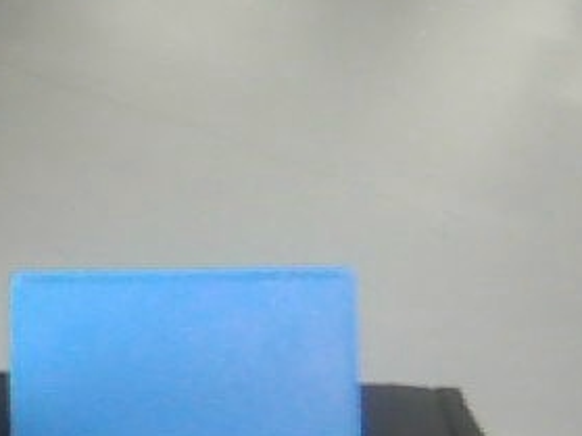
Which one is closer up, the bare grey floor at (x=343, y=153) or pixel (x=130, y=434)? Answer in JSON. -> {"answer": "pixel (x=130, y=434)"}
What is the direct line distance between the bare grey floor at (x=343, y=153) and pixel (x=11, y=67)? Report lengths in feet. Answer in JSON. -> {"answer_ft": 1.8}
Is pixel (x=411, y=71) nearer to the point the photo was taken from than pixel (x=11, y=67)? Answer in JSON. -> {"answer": false}
